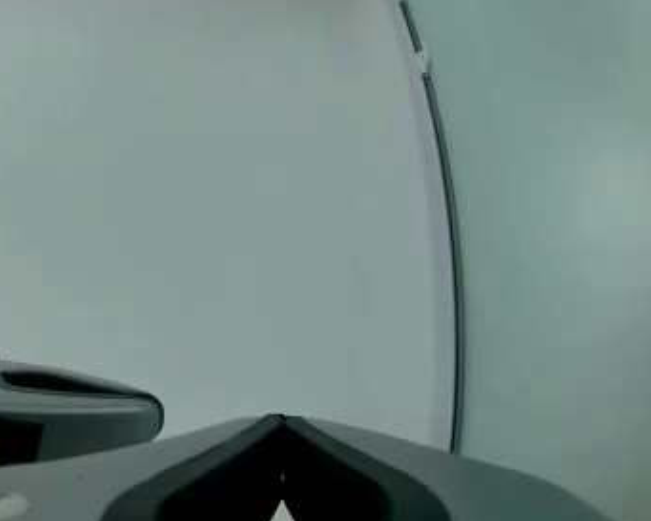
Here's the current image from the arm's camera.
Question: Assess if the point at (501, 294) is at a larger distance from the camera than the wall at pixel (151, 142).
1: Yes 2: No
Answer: 2

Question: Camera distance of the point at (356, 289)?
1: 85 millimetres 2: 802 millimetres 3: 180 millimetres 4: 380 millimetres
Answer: 2

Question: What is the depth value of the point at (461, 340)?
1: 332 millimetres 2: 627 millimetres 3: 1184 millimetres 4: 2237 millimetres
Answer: 2

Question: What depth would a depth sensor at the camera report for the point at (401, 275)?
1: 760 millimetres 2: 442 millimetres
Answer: 1

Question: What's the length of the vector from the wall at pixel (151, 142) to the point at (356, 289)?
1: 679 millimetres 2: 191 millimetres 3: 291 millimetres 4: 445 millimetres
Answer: 1

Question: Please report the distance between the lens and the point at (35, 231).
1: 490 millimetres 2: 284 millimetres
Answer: 1

